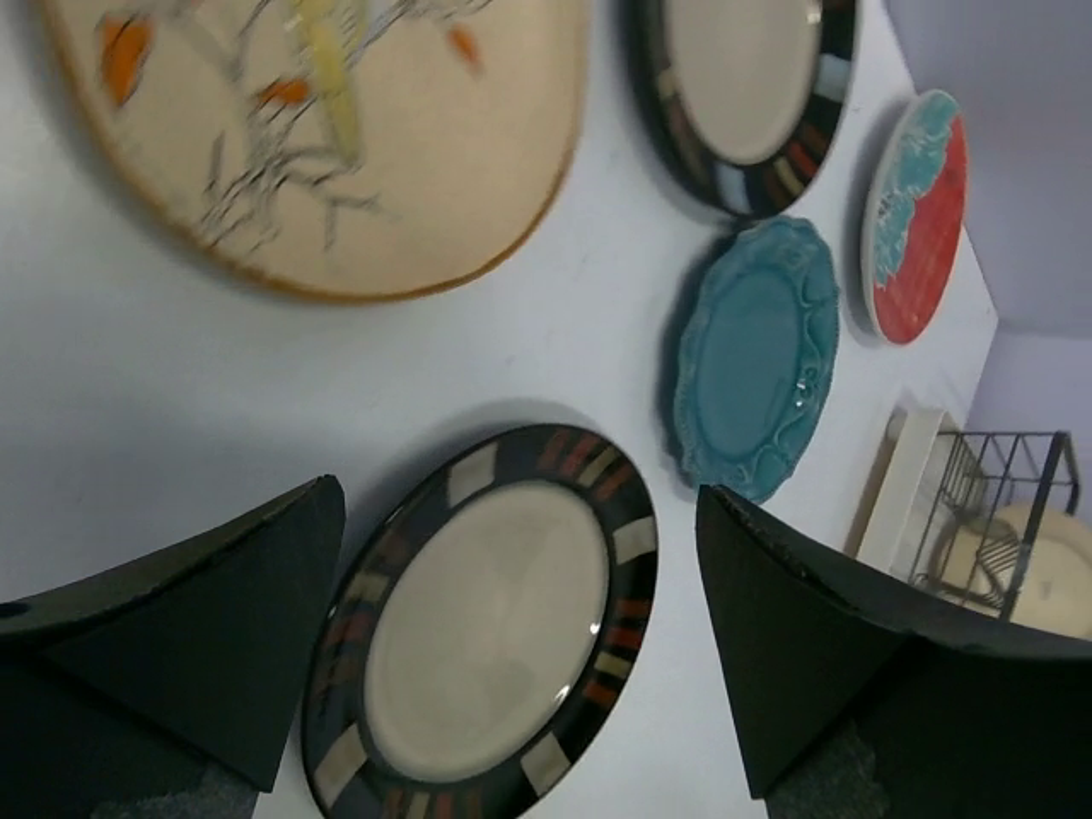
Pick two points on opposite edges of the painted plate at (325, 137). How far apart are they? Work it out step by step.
True span: about 17.6 cm
Edges: (101, 151), (572, 151)
Apparent span = 572 - 101 = 471 px
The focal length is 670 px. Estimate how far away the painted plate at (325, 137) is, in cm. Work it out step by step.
Depth = focal length * true span / apparent span = 670 * 17.6 / 471 = 25.0 cm
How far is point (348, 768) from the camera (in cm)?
28.7
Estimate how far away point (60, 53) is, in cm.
17.9
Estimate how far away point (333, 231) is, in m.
0.238
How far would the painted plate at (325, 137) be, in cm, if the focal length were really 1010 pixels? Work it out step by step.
Depth = focal length * true span / apparent span = 1010 * 17.6 / 471 = 37.7 cm
